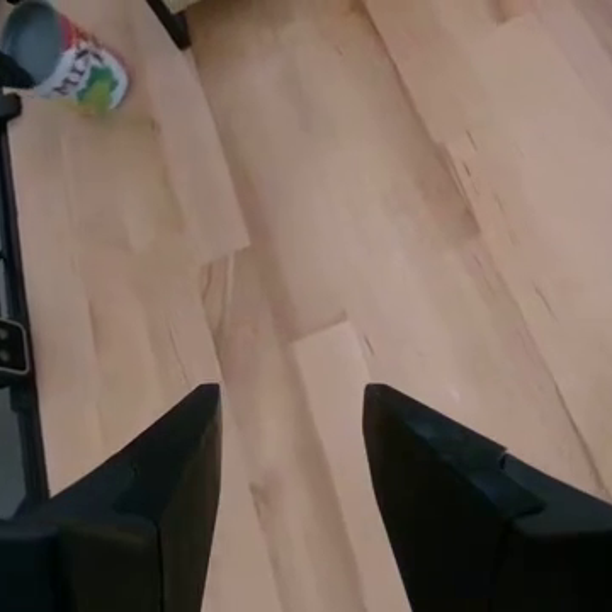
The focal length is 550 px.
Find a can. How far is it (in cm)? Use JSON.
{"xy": [75, 68], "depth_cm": 42.2}
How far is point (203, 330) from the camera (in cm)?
38.7
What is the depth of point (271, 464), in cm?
34.2
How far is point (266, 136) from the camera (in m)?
0.416
